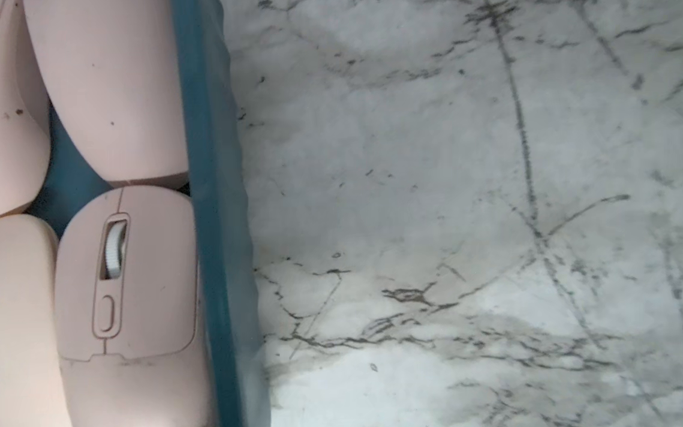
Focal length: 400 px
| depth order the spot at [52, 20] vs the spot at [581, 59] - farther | the spot at [581, 59] |
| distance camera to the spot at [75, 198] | 14.4 centimeters |
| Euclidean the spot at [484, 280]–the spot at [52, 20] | 15.8 centimeters |
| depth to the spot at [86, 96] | 11.3 centimeters |
